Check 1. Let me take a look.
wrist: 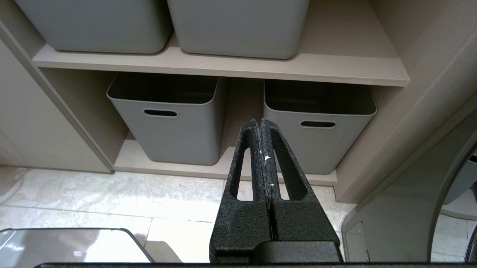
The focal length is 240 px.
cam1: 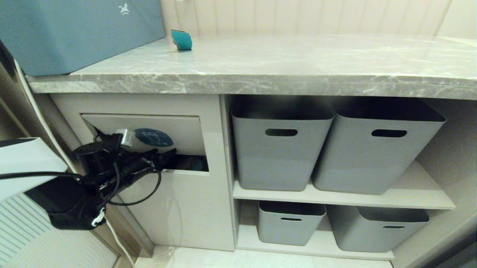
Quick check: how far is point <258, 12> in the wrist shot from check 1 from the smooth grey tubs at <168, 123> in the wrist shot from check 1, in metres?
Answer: 0.356
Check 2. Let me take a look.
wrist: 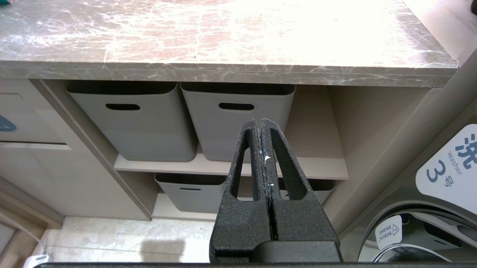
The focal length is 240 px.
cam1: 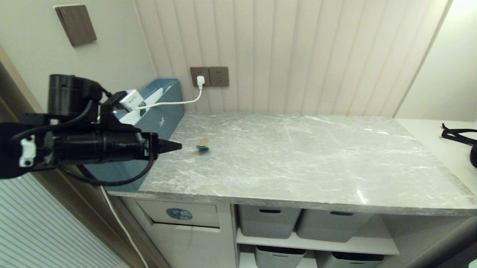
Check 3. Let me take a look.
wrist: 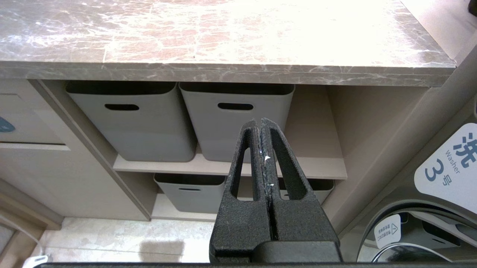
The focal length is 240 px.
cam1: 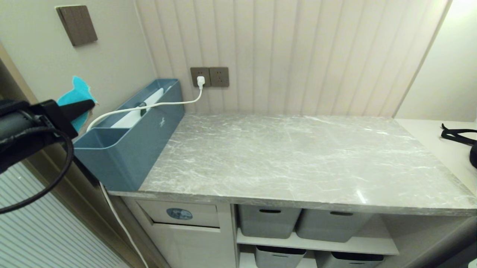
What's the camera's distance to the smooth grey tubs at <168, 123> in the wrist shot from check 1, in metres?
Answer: 0.616
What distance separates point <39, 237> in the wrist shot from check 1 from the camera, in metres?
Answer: 0.445
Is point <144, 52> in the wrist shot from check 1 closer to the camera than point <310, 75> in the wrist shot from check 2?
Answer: no
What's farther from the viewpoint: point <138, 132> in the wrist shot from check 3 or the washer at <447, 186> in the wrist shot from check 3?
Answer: point <138, 132> in the wrist shot from check 3
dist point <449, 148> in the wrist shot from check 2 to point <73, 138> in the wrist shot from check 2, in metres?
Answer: 0.789
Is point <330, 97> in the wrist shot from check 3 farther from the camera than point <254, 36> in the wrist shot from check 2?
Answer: yes
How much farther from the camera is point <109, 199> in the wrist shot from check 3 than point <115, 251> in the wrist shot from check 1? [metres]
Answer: 0.482
